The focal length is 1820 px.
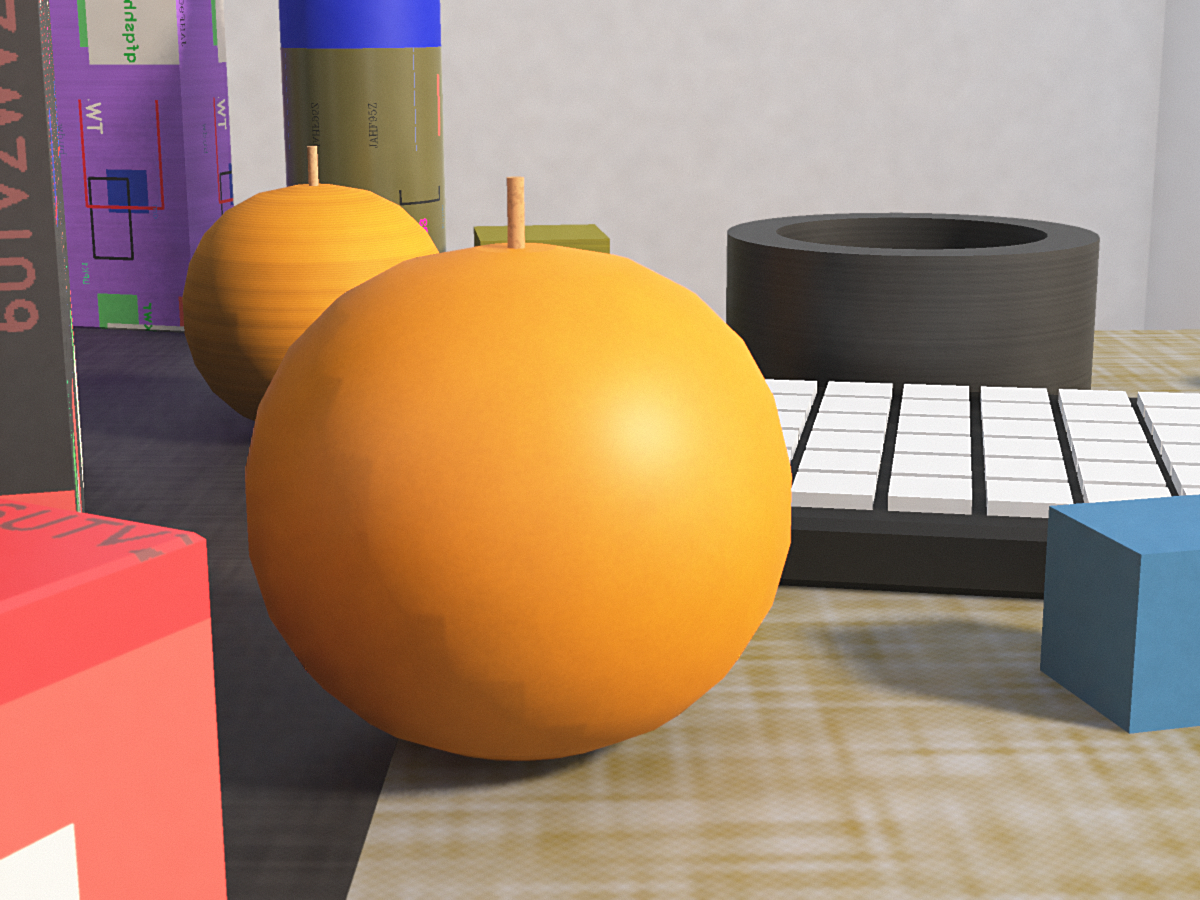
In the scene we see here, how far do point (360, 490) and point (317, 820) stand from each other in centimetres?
4.9

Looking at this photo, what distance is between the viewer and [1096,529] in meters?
0.288

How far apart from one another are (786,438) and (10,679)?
0.260 metres

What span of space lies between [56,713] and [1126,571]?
0.173 metres

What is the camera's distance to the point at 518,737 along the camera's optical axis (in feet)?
0.821

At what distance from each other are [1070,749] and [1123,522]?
0.130 ft

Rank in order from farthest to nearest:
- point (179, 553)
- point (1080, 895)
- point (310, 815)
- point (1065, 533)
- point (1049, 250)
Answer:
1. point (1049, 250)
2. point (1065, 533)
3. point (310, 815)
4. point (1080, 895)
5. point (179, 553)

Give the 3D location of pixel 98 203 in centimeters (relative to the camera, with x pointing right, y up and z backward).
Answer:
(-17.5, 8.6, -63.4)

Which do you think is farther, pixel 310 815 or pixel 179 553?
pixel 310 815

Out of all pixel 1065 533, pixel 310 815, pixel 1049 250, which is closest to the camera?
pixel 310 815

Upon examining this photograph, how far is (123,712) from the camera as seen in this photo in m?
0.173

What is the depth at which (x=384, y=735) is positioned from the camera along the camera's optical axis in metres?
0.281

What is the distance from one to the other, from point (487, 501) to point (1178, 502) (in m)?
0.131

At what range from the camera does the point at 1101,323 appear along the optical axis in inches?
155.83

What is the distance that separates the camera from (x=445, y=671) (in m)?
0.241

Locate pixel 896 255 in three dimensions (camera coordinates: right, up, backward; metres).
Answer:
(0.076, 0.050, -0.466)

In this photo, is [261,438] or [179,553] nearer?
[179,553]

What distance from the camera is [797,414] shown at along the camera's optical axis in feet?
1.396

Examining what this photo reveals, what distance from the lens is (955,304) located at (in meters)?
0.468

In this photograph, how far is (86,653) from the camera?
16.8 centimetres

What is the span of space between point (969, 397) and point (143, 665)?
316mm

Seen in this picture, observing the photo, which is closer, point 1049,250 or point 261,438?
point 261,438

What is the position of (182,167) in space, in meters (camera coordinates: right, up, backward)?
(-0.143, 0.097, -0.623)
